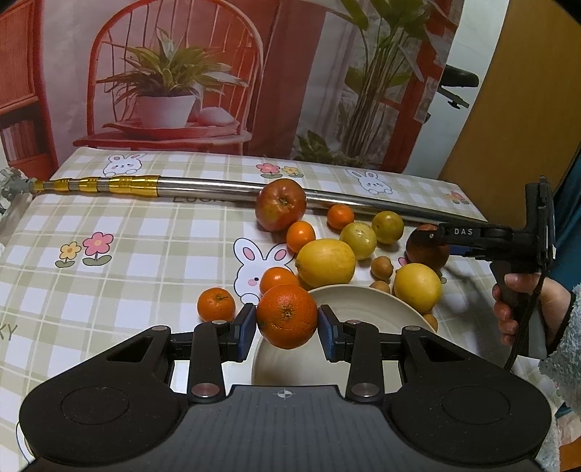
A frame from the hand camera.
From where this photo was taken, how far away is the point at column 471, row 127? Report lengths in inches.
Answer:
20.8 inches.
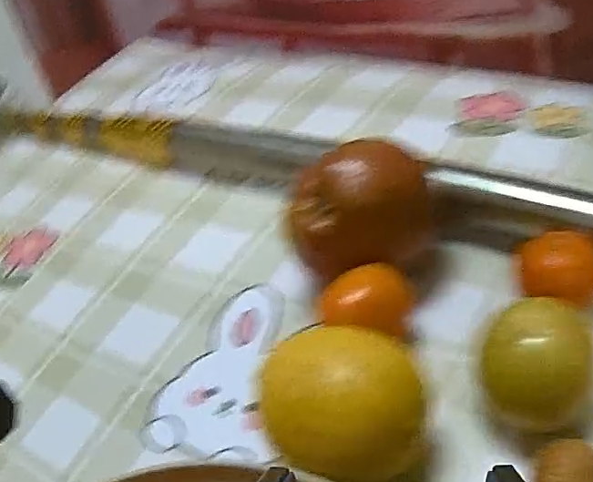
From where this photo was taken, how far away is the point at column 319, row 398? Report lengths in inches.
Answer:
8.4 inches.
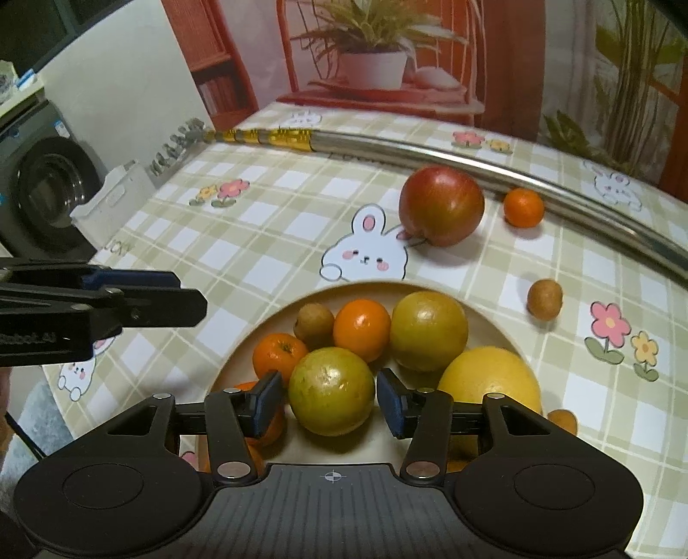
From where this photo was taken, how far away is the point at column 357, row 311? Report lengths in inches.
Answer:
7.4 inches.
